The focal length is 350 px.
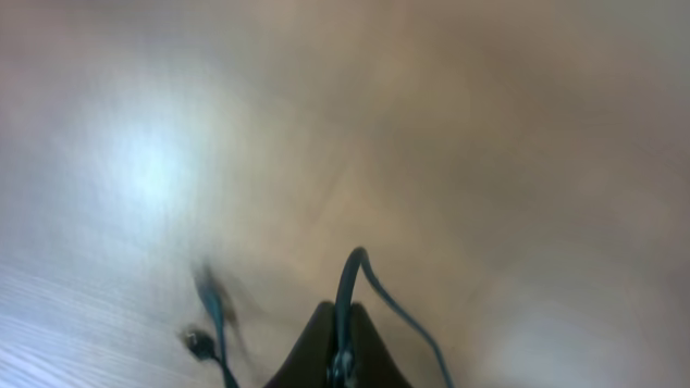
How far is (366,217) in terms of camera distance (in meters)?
0.299

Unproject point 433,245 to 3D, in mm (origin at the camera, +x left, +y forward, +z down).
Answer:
(-78, 309, 45)

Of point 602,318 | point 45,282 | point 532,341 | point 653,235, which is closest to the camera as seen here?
point 45,282

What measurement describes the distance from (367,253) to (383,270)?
2.0cm

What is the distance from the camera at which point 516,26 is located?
36.5 cm

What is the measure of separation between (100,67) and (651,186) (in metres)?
0.535

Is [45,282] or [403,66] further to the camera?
[403,66]

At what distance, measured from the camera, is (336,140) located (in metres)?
0.303

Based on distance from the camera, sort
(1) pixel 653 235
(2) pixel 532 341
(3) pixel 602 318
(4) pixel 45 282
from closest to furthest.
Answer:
(4) pixel 45 282 < (2) pixel 532 341 < (3) pixel 602 318 < (1) pixel 653 235

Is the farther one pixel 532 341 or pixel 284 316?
pixel 532 341

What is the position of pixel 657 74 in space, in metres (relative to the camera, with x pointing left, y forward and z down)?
(-0.359, 0.402, -0.137)

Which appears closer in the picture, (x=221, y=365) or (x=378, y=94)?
(x=221, y=365)

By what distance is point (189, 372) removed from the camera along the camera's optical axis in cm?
25.2

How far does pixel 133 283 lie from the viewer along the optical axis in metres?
0.252

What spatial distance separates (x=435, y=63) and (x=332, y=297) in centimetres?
23.5

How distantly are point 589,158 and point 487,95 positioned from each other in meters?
0.130

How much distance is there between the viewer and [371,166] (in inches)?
12.07

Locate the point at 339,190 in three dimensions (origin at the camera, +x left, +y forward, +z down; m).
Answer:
(0.005, 0.297, -0.003)

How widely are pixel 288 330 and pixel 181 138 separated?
171 mm

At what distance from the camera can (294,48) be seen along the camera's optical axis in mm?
306

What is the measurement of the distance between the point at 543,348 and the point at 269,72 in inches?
13.67

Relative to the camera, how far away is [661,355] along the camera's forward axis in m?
0.348

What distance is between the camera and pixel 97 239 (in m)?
0.251
